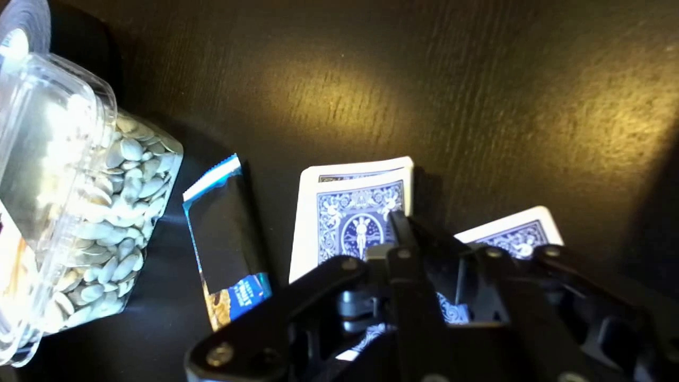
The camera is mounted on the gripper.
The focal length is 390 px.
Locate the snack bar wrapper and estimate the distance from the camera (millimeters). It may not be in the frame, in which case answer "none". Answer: [228, 249], 228 mm
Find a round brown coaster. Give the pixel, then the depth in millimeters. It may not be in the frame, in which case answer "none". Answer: none
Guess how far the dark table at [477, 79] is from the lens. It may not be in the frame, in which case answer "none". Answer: 181 mm
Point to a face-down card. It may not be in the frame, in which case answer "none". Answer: [522, 236]
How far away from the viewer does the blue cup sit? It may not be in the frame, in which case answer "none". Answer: none
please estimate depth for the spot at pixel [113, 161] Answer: 240 mm
